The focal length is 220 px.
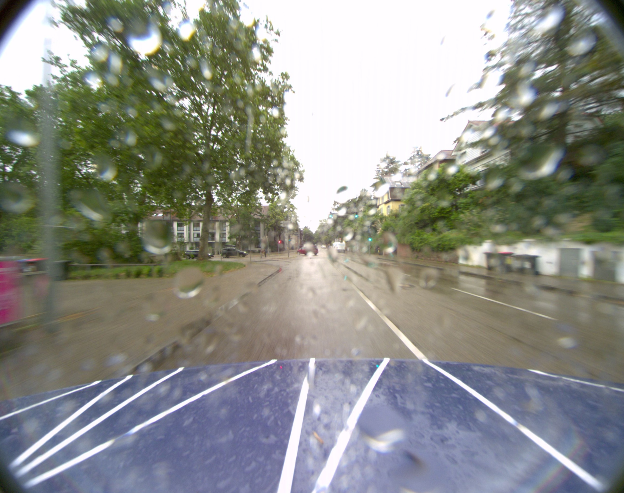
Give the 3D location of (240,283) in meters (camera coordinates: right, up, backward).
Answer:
(-3.09, -1.48, -9.31)

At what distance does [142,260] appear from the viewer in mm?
18468

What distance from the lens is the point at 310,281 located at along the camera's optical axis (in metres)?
9.93

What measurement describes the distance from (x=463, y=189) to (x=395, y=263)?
1223 centimetres

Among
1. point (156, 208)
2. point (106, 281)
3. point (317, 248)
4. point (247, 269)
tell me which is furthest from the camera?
point (317, 248)

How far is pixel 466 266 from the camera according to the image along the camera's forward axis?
1491cm

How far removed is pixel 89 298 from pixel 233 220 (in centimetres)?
4940

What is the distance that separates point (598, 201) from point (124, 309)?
16450 millimetres

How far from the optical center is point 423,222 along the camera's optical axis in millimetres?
30360

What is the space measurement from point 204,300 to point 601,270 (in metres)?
14.1

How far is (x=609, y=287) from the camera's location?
785 cm

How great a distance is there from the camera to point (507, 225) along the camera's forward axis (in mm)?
14493

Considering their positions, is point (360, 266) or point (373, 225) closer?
point (360, 266)

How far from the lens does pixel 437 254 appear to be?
18.2m

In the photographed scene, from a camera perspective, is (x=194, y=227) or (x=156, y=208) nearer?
(x=156, y=208)

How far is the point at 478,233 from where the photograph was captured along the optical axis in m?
14.1

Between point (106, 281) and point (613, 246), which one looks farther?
point (106, 281)

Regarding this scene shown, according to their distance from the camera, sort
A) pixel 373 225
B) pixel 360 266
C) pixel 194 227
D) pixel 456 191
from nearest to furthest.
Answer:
pixel 360 266, pixel 456 191, pixel 373 225, pixel 194 227

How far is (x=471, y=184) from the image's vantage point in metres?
20.7

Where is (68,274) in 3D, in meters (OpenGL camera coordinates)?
(-11.58, -1.23, -10.38)

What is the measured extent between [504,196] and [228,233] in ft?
178

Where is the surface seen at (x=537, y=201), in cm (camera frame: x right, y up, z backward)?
(1092, 230, -1068)

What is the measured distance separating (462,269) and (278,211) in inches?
1759
